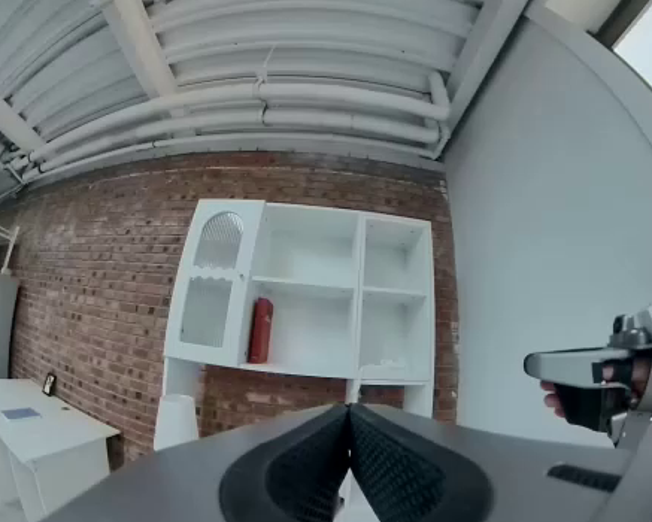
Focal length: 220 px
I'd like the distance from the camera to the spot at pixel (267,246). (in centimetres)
101.9 centimetres

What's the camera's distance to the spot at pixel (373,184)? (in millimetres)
1382 millimetres

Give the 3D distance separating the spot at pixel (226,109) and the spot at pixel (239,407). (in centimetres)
161.5 centimetres

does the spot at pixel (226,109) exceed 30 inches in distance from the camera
yep

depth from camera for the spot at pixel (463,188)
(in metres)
1.216 metres

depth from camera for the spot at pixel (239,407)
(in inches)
35.3 inches

